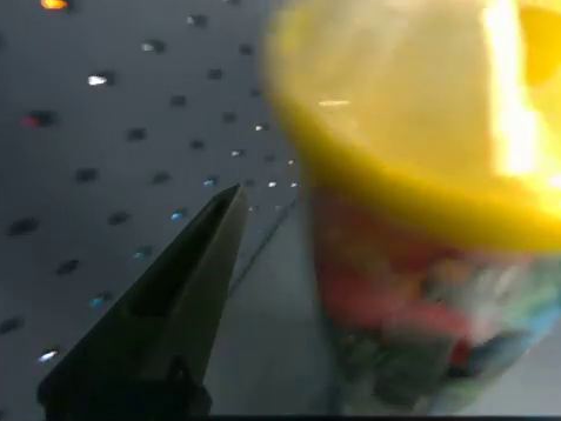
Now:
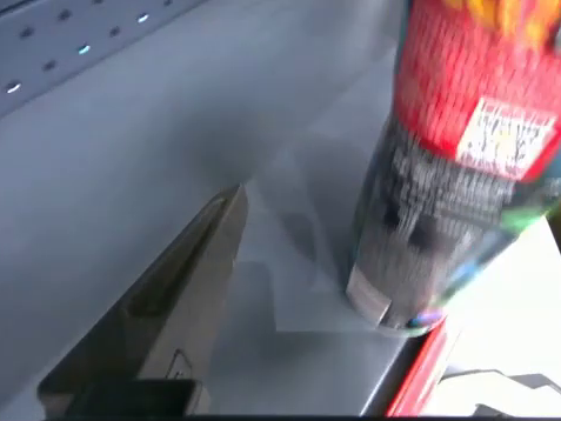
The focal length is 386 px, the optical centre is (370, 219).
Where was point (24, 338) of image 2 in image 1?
out of view
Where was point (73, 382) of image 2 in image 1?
on the gripper
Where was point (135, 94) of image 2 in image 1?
out of view
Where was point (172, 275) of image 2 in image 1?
on the gripper
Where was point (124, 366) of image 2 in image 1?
on the gripper
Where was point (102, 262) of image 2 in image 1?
out of view
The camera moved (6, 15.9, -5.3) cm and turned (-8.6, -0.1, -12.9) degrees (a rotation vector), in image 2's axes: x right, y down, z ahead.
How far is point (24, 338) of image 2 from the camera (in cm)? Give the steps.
In image 1: out of view, so can't triangulate
Depth by eye ~ 18.2 cm
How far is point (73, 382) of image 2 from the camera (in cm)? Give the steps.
In image 1: it moves with the camera, so can't triangulate
Depth by eye ~ 6.4 cm
